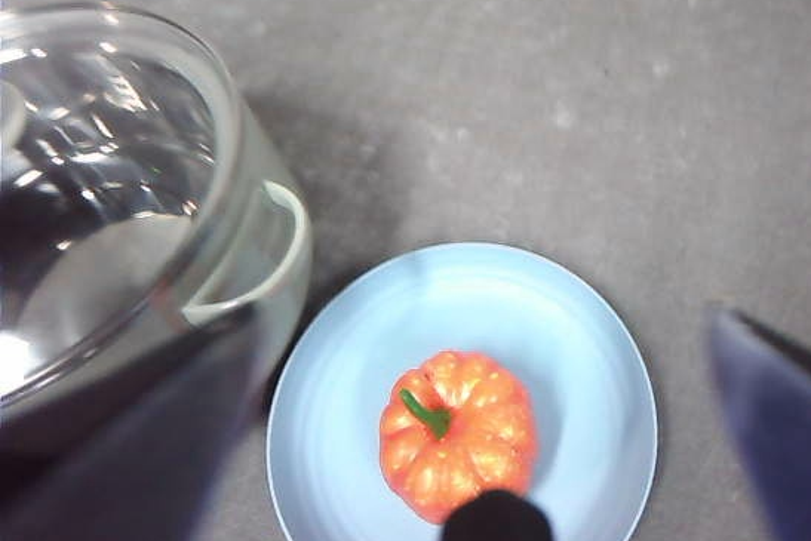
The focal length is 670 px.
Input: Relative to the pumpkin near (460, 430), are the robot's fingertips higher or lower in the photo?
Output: higher
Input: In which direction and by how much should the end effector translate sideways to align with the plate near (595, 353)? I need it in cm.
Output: 6.2 cm right
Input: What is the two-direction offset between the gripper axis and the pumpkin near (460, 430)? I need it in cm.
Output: 1.2 cm left, 14.3 cm down
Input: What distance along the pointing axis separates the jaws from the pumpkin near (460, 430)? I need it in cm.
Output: 13.2 cm
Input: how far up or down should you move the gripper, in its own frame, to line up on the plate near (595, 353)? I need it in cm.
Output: 15.0 cm down
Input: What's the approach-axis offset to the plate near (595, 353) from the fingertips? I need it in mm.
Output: 202 mm
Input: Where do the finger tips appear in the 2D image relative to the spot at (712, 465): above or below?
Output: above
